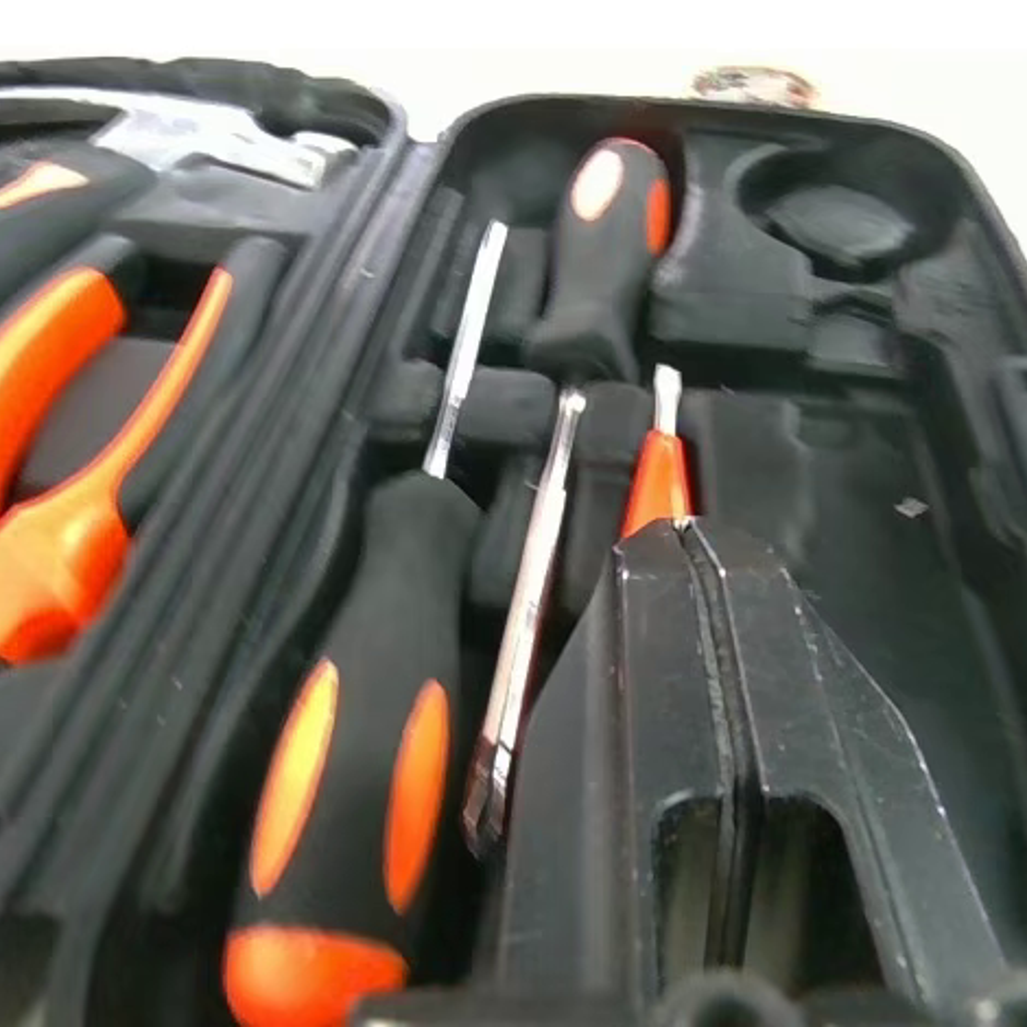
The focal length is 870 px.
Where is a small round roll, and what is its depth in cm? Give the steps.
Position in the image: (754, 81)
Opposite edges: (694, 79), (816, 90)
Apparent span = √((816 − 694)² + (90 − 79)²) = 122 px
Actual span ≈ 4.2 cm
Depth = focal length × actual span / apparent span = 870 × 4.2 / 122 = 30.0 cm
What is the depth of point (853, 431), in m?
0.19
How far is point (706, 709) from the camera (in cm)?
6.1
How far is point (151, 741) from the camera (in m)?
0.11
